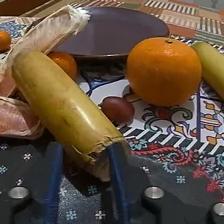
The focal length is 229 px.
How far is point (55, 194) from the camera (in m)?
0.08
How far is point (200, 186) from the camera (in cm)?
12.8
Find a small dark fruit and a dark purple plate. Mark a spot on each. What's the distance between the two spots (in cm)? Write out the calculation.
Small dark fruit: at (118, 108), depth ≈ 17.4 cm
Dark purple plate: at (119, 31), depth ≈ 30.8 cm
Gap in the image plane ≈ 10.2 cm
Depth gap = 30.8 − 17.4 = 13.4 cm
Distance = √(gap in the image plane² + depth gap²) = √(10.2² + 13.4²) = 16.8 cm
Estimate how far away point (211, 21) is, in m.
0.91
